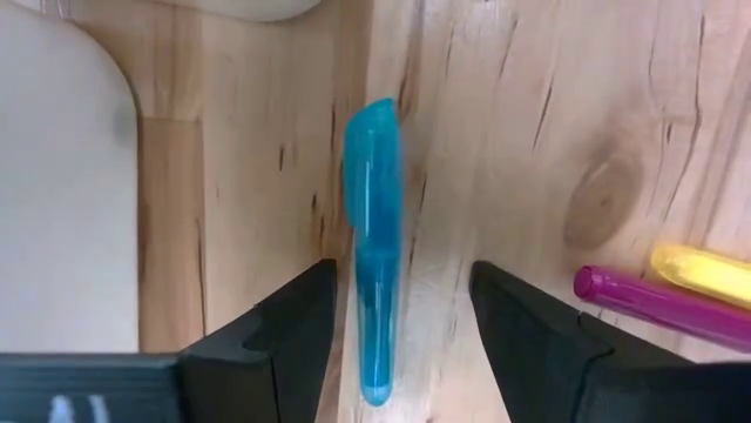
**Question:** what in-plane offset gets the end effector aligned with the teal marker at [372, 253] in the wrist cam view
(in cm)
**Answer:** left: 1.1, up: 1.8

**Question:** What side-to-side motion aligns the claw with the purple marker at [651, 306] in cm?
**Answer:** right: 5.2

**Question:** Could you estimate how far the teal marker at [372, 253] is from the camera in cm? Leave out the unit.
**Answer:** 8.7

